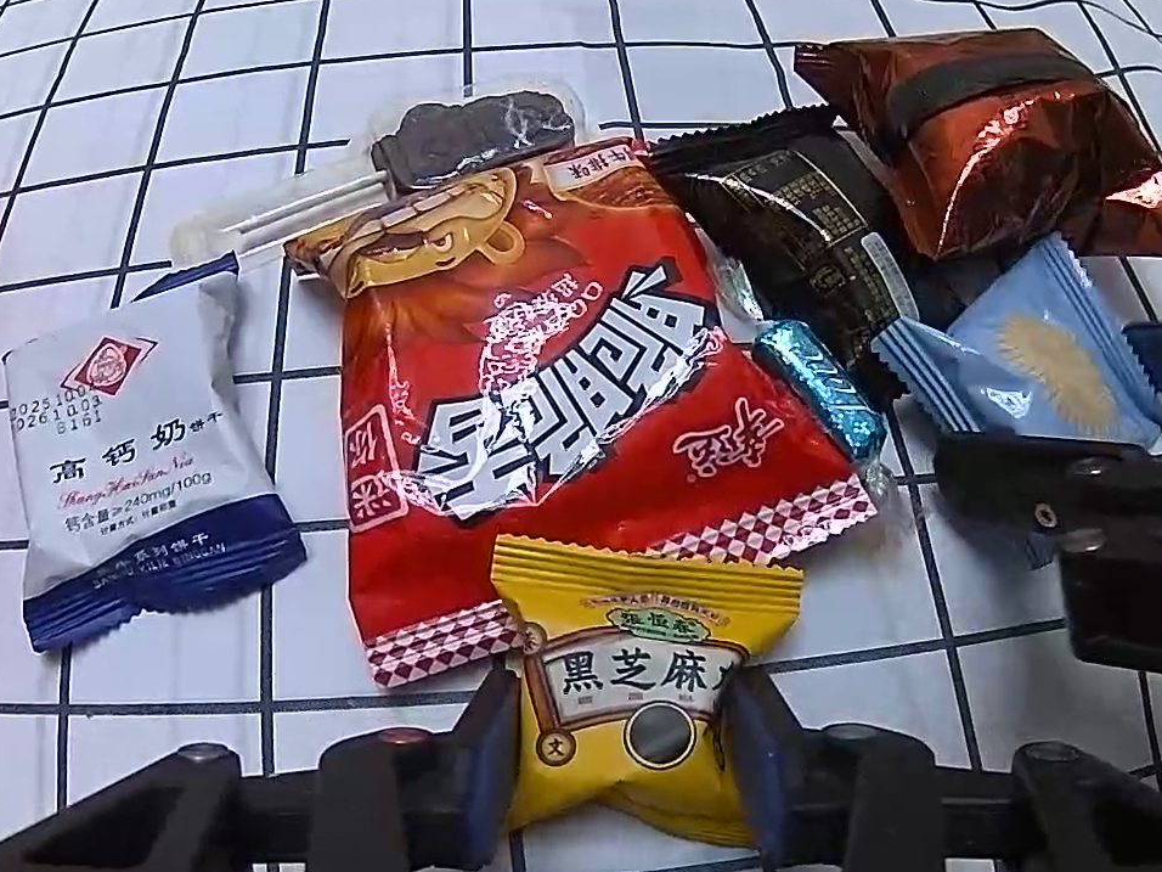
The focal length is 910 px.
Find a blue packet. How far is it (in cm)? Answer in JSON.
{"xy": [1037, 359], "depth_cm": 18.6}
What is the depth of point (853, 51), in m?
0.217
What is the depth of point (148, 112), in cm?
23.4
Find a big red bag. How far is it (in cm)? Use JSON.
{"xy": [545, 375], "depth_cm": 17.4}
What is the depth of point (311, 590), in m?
0.177
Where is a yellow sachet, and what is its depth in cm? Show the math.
Location: (632, 639)
Edges: (620, 808), (649, 555)
Size in pixels = sqrt((649 - 620)^2 + (808 - 555)^2) = 255 px
Physical size ≈ 4.4 cm
Depth = focal length * physical size / size in pixels = 910 * 4.4 / 255 = 15.7 cm
